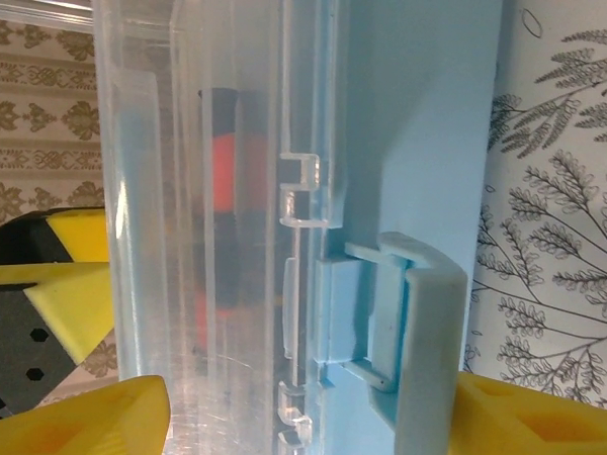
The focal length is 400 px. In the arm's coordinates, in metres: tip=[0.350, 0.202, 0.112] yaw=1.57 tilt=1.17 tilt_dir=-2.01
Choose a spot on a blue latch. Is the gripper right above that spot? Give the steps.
Blue latch: pixel (421, 334)
Spot straight below the gripper: (558, 336)
Offset right in the image ≈ 0.027 m (measured in the arm's xy plane; from this camera angle, the point appears left of the landing spot)
Offset up in the image ≈ 0.019 m
Image right, in the arm's axes = (cos(yaw), sin(yaw)) = (cos(1.57), sin(1.57)) = (0.001, 1.000)
Image up, in the arm's axes = (-sin(yaw), cos(yaw)) = (-1.000, 0.001)
Move = offset right × image right + offset up × image up = 0.027 × (0.001, 1.000) + 0.019 × (-1.000, 0.001) = (-0.019, 0.027) m
Target = tip + move = (0.350, 0.202) + (-0.019, 0.027) = (0.331, 0.229) m
Distance to move = √((-0.019)² + 0.027²) = 0.033 m
Lined up (within 0.02 m)? 0.033 ≥ 0.02, so no
